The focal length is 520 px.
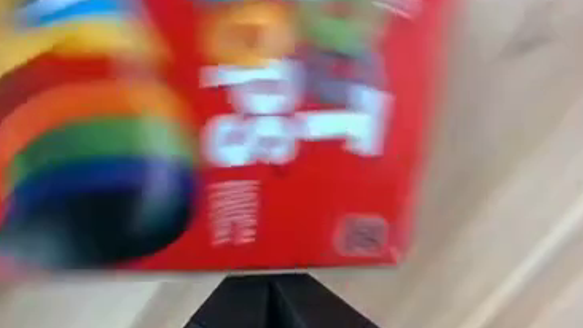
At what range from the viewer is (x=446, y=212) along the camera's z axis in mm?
136

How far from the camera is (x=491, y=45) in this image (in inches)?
4.90

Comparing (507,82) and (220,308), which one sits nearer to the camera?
(220,308)

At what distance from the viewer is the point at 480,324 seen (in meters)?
0.15

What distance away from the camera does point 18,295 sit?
114mm

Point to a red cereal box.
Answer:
(74, 75)

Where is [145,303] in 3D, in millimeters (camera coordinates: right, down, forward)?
(-36, 35, 123)

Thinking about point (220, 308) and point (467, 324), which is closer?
point (220, 308)

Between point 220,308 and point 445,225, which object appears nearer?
point 220,308

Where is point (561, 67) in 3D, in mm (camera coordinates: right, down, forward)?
(62, -22, 131)

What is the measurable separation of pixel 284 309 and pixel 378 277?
0.193 feet

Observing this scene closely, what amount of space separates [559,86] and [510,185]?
26mm

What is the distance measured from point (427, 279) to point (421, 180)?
29 mm

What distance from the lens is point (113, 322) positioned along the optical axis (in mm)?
122

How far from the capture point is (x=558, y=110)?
0.13 metres

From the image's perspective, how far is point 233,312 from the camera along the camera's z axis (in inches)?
2.93

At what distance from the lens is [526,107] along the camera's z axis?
132mm
